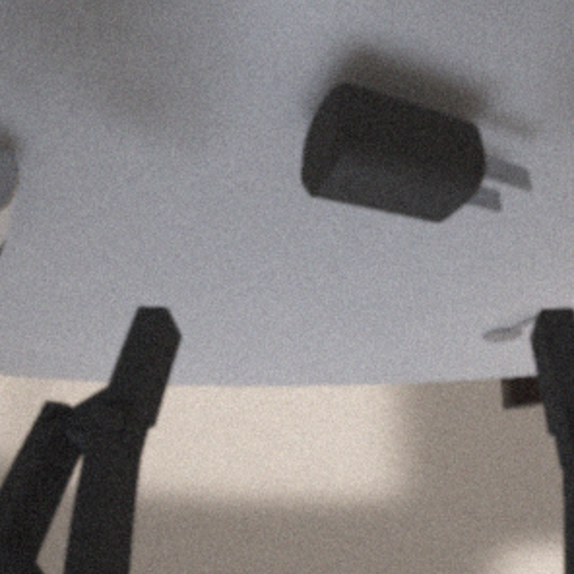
Of the two, the key seen at <507, 332> and the charger seen at <400, 158>, which one is farther back? -> key
Can you estimate how far the key seen at <507, 332> is from the charger seen at <400, 158> in meters? -> 0.224
Is pixel <557, 289> or pixel <334, 22> the nearer one? -> pixel <334, 22>
